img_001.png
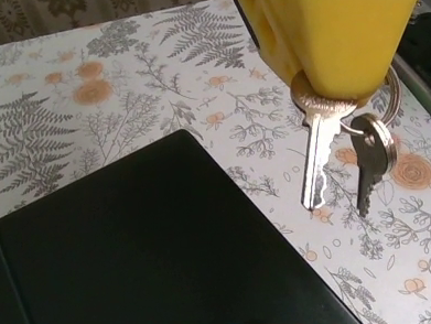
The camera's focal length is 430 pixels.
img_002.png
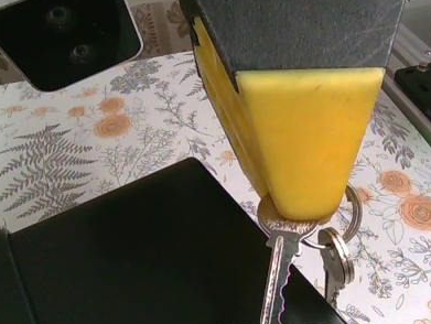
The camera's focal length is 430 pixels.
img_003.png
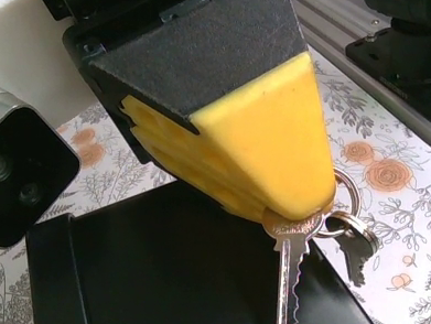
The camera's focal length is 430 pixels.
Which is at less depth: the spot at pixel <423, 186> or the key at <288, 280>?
The key at <288, 280>.

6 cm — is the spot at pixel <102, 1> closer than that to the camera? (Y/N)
N.

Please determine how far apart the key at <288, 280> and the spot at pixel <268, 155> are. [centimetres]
Approximately 3.3 cm.

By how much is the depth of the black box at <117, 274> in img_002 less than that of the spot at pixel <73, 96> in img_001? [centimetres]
34.2 cm.

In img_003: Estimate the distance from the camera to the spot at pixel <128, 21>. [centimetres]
Approximately 13.3 cm.

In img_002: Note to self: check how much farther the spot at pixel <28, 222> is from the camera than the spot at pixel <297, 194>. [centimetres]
Approximately 29.1 cm.

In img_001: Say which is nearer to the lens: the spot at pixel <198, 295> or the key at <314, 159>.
The key at <314, 159>.

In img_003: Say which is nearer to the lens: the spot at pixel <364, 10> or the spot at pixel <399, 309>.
The spot at pixel <399, 309>.

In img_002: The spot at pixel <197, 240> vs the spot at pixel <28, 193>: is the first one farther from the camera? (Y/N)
N.

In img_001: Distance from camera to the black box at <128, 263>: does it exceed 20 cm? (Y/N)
N.

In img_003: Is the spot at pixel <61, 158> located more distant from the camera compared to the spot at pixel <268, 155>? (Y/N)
Y.

